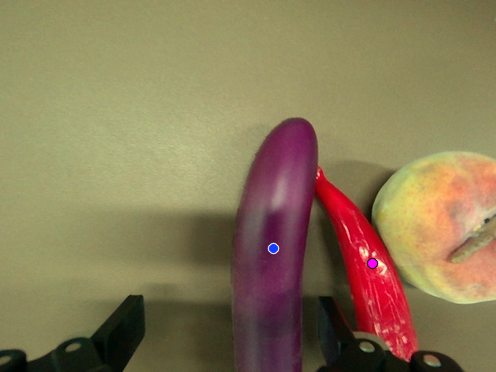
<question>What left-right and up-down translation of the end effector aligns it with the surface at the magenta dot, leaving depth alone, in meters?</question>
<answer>0.074 m right and 0.024 m up.</answer>
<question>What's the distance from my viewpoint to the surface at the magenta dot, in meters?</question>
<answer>0.157 m.</answer>
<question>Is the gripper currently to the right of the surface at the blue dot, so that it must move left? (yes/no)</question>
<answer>No.</answer>
